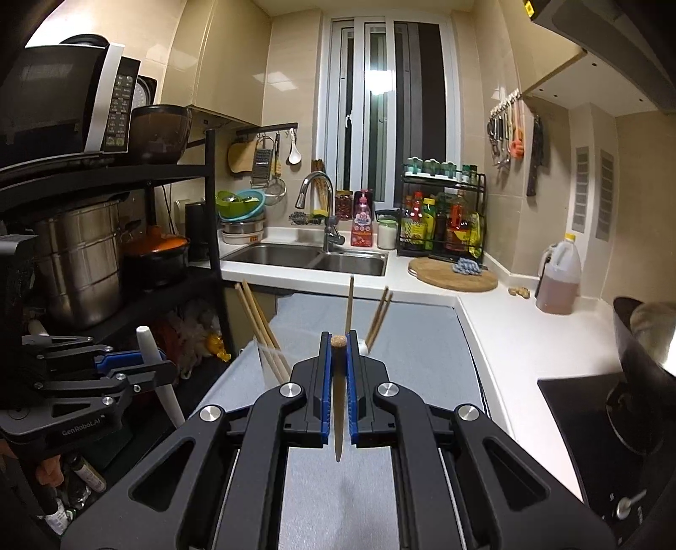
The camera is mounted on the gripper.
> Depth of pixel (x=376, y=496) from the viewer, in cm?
about 23.9cm
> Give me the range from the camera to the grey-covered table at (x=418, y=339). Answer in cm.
about 58.9cm
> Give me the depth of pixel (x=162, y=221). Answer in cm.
about 89.2cm
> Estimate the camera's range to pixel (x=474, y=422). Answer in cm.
about 6.0cm
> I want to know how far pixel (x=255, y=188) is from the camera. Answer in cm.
about 135.6cm
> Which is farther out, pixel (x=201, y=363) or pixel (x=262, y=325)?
pixel (x=201, y=363)
